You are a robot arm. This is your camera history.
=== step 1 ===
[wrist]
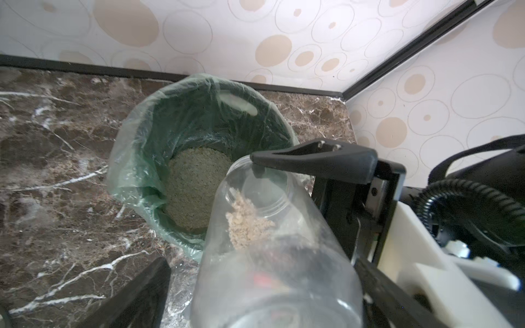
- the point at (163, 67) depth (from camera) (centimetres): 47.3
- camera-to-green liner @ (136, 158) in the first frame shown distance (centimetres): 17.4
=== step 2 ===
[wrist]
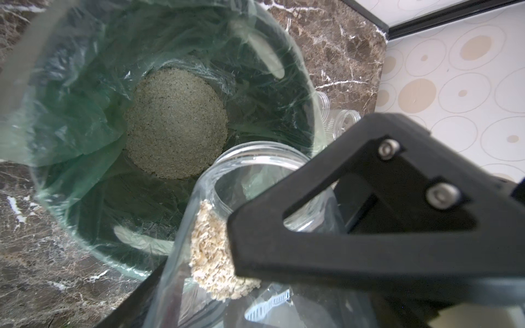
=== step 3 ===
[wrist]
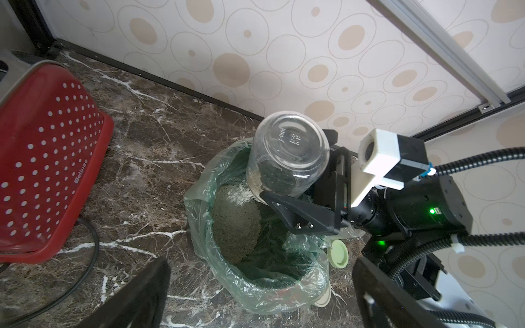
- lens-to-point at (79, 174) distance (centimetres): 32.7
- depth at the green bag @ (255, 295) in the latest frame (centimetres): 21.5
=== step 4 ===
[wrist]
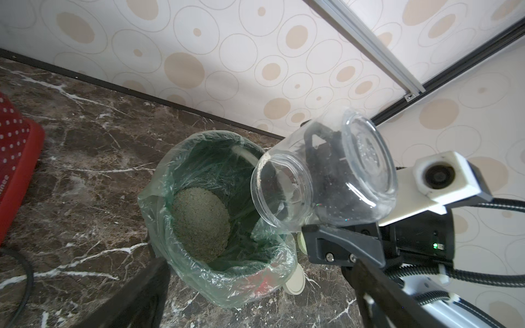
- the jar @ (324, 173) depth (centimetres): 11.7
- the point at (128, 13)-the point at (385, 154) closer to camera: point at (385, 154)
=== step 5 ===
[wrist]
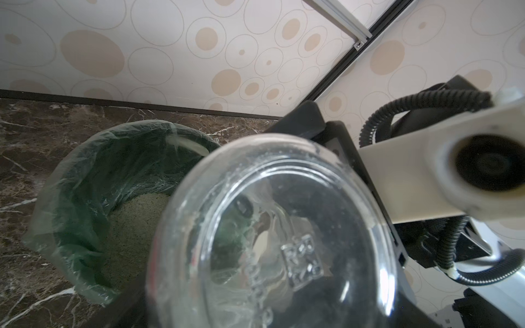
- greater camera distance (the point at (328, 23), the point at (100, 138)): point at (328, 23)
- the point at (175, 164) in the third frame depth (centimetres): 46.3
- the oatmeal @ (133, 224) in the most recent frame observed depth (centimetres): 34.4
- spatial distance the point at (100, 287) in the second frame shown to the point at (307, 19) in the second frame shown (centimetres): 68.4
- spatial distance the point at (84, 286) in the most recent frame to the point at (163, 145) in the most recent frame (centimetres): 16.8
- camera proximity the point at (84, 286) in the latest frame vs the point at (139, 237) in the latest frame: point at (84, 286) in the latest frame
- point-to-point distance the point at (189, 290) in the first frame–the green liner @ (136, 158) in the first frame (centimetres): 32.1
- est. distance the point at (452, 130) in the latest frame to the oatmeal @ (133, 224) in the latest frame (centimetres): 43.1
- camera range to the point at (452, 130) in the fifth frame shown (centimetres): 6.8
